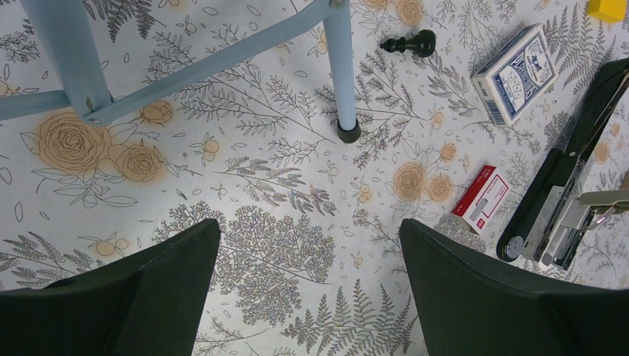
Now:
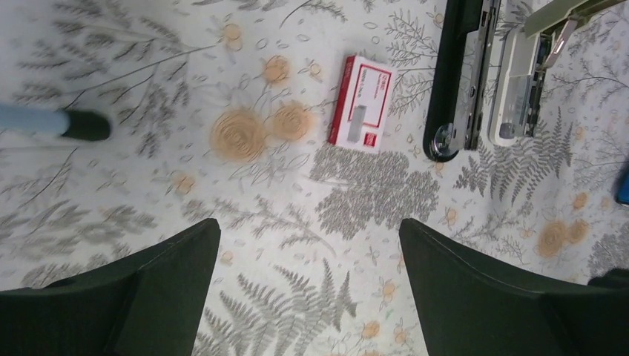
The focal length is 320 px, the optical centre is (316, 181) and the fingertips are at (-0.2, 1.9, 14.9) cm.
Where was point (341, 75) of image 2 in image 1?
[477, 174]
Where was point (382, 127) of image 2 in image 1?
[490, 219]
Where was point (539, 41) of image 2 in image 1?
[588, 210]
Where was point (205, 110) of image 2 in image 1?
[402, 155]
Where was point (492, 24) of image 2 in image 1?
[570, 187]
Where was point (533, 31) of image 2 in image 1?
[586, 203]
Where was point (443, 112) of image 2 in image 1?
[515, 228]
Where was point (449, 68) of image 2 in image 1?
[532, 201]
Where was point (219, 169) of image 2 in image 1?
[389, 197]
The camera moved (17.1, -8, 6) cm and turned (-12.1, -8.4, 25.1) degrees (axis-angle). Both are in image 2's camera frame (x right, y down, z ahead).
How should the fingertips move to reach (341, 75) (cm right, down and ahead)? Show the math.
In image 1: (477, 174)
Lens distortion: small
With the camera's turn undone = (477, 174) rotated by (12.1, 8.4, -25.1) degrees = (513, 13)
Disparity in x = 513 - 341 = 172 px
Pixels from centre = 513 - 316 = 197 px
Depth = (focal length · move right - pixels from centre · move ahead) / disparity = (320 · 17.1 - 197 · 6) / 172 = (5472 - 1182) / 172 = 4290 / 172 = 24.9 cm
Right of the camera = (x - centre x) · depth / focal length = (341 - 316) · 24.9 / 320 = 1.9 cm
Down from the camera = (y - centre y) · depth / focal length = (75 - 181) · 24.9 / 320 = -8.2 cm
From the fingertips = (right, down, depth) - fingertips = (1.9, -8.2, 24.9) - (-0.2, 1.9, 14.9) = (2.1, -10.1, 10.0) cm
Would closing now pinch that exact spot? no
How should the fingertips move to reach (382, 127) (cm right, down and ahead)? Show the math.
In image 1: (490, 219)
Lens distortion: small
With the camera's turn undone = (490, 219) rotated by (12.1, 8.4, -25.1) degrees = (545, 55)
Disparity in x = 545 - 382 = 163 px
Pixels from centre = 545 - 316 = 229 px
Depth = (focal length · move right - pixels from centre · move ahead) / disparity = (320 · 17.1 - 229 · 6) / 163 = (5472 - 1374) / 163 = 4098 / 163 = 25.1 cm
Right of the camera = (x - centre x) · depth / focal length = (382 - 316) · 25.1 / 320 = 5.2 cm
Down from the camera = (y - centre y) · depth / focal length = (127 - 181) · 25.1 / 320 = -4.2 cm
From the fingertips = (right, down, depth) - fingertips = (5.2, -4.2, 25.1) - (-0.2, 1.9, 14.9) = (5.4, -6.1, 10.2) cm
Would closing now pinch that exact spot? no
